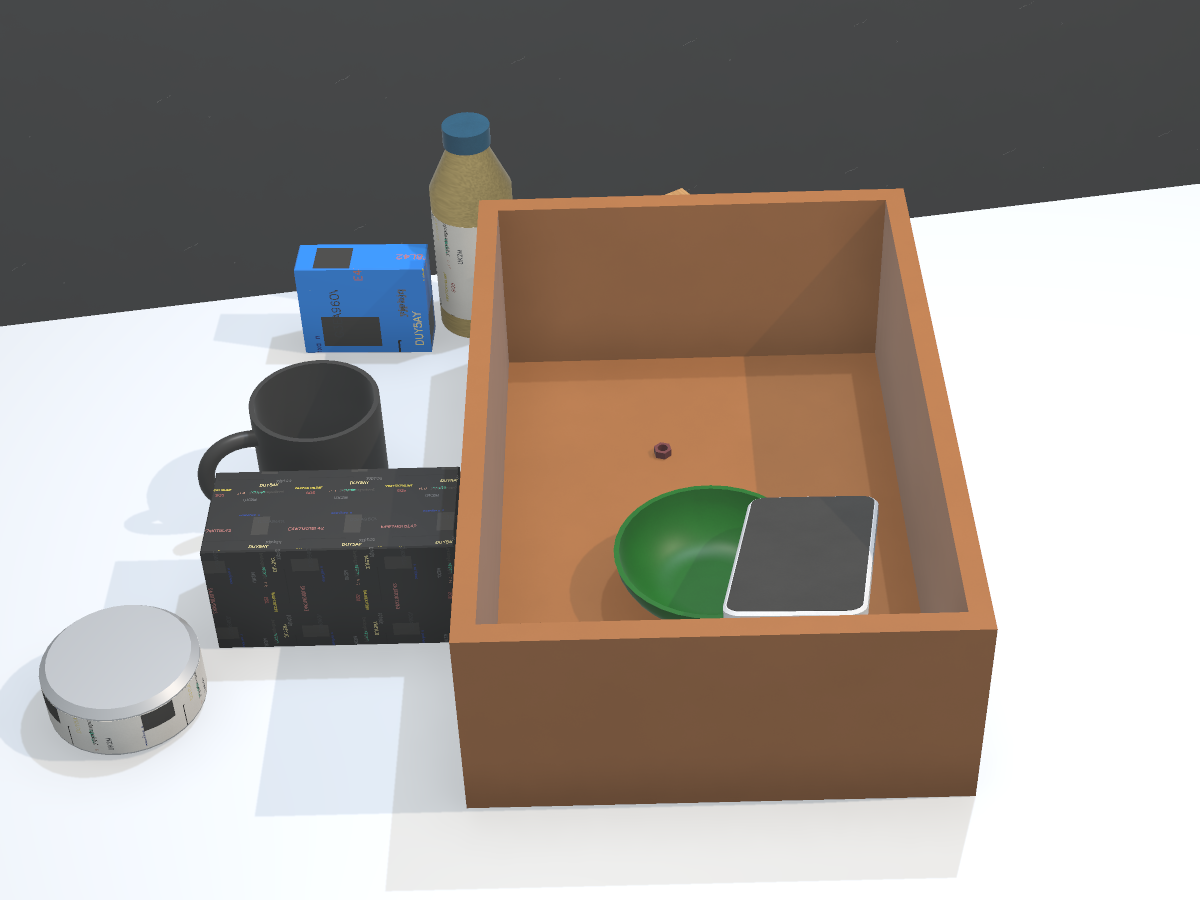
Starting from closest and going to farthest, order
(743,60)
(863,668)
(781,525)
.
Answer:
1. (863,668)
2. (781,525)
3. (743,60)

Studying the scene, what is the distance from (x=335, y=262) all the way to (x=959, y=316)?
0.409 meters

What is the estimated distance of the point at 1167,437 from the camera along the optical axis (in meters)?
1.279

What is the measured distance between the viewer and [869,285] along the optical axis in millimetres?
1313

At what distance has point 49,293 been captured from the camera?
1765 millimetres

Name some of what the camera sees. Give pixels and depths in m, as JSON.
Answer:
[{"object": "phone", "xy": [804, 558], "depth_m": 1.102}]

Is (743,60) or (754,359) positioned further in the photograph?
(743,60)

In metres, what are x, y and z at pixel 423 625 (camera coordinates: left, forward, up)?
(0.097, 1.152, -0.097)

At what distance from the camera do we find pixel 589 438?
4.231 ft

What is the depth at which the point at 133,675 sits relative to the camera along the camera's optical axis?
1.101 meters

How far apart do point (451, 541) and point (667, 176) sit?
2.446ft

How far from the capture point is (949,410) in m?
1.116

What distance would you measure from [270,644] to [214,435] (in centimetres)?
19.5

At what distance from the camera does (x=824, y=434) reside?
4.219ft

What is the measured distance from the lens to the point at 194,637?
44.29 inches

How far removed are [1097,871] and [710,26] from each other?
0.888 m

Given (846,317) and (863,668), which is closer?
(863,668)

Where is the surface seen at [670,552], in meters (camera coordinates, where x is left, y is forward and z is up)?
(-0.040, 1.199, -0.059)
